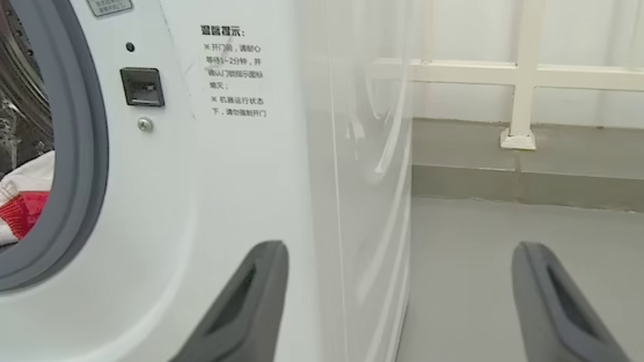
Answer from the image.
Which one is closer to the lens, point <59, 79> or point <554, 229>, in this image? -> point <59, 79>
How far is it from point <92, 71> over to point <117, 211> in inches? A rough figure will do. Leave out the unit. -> 4
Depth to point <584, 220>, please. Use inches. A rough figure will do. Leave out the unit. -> 39
